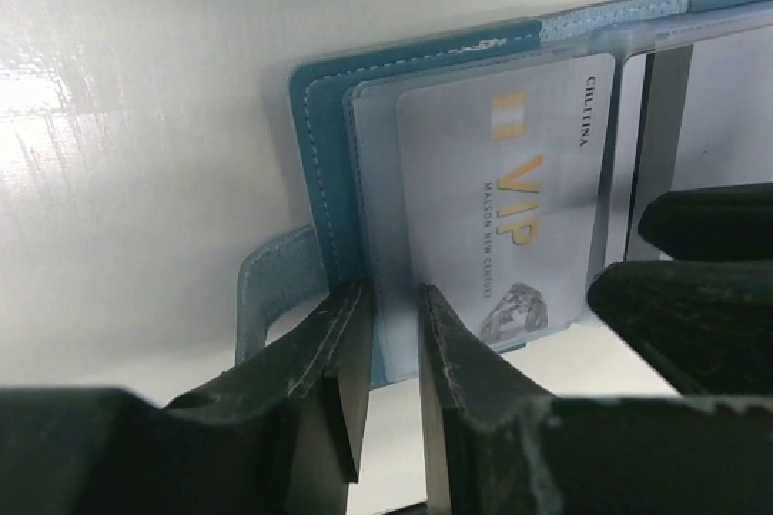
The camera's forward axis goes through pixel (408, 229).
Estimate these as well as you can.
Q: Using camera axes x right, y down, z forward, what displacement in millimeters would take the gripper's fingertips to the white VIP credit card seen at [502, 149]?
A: (27, -35, -17)
